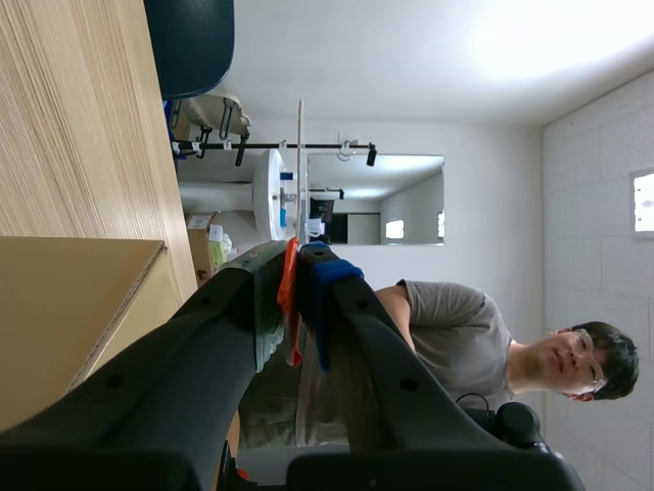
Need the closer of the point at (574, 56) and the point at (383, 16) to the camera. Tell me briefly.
The point at (383, 16), it seems.
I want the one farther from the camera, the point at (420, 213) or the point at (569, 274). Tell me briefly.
I'd go with the point at (420, 213).
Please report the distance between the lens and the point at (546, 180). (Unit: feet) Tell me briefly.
Roughly 8.1 feet.
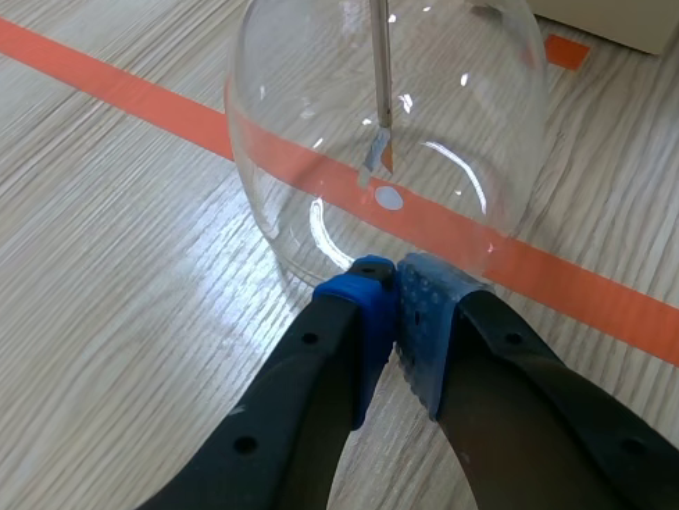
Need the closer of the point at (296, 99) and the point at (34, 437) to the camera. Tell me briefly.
The point at (296, 99), it seems.
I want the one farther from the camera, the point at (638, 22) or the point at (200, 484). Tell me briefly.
I'd go with the point at (638, 22).
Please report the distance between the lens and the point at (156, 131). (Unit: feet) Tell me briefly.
Roughly 0.8 feet.
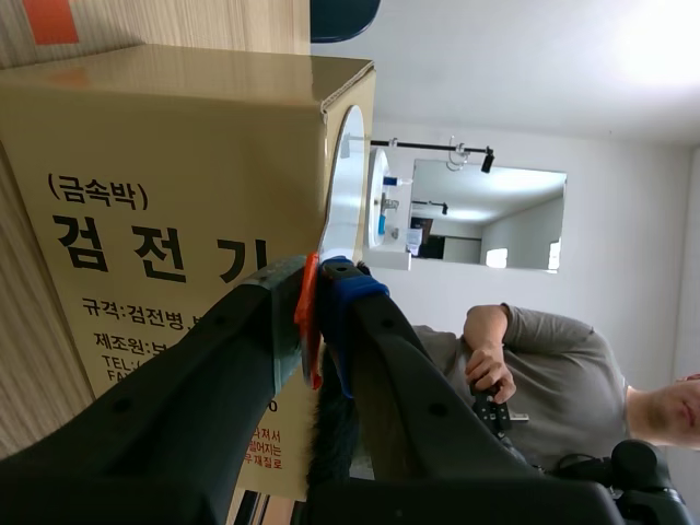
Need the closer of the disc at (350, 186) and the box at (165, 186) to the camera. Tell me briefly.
The box, it seems.
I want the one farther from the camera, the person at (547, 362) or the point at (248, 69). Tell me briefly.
I'd go with the person at (547, 362).
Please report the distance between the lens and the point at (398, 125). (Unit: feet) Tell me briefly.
Roughly 8.1 feet.
